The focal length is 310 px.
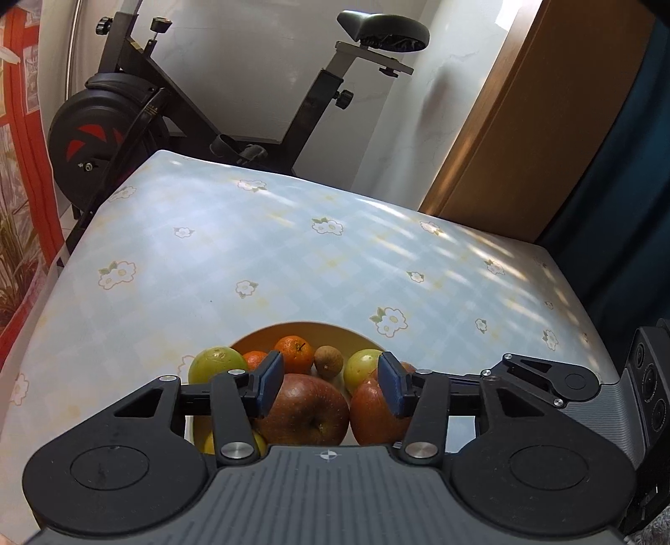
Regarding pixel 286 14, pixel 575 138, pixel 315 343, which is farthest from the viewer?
pixel 286 14

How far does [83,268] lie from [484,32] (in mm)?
807

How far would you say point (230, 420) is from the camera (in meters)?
0.072

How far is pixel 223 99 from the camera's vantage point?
92.7cm

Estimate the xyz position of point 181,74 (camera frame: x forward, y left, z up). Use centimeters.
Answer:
(83.2, 53.0, 72.3)

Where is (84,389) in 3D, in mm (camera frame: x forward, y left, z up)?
(189, 208, -91)

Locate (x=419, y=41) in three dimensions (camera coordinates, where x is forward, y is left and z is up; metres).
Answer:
(0.548, -0.201, 0.552)

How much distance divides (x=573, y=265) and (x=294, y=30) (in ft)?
3.518

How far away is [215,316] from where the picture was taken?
283 millimetres

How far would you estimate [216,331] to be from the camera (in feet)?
0.893

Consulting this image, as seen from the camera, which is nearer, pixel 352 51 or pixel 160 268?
pixel 160 268

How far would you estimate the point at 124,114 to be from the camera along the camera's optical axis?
24.66 inches

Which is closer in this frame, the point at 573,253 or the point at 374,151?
the point at 573,253

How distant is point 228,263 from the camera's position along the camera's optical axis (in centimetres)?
33.4

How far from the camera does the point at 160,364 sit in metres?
0.232

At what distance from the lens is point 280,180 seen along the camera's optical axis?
0.490m

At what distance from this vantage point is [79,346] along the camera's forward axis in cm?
21.1

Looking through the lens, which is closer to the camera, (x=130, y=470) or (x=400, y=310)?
(x=130, y=470)

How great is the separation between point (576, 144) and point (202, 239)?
2.396 feet

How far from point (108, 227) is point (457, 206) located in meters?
0.608

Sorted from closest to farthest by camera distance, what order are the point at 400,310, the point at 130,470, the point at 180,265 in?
the point at 130,470 < the point at 180,265 < the point at 400,310

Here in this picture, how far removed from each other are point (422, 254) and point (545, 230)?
18.04 inches

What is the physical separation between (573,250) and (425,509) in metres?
0.825
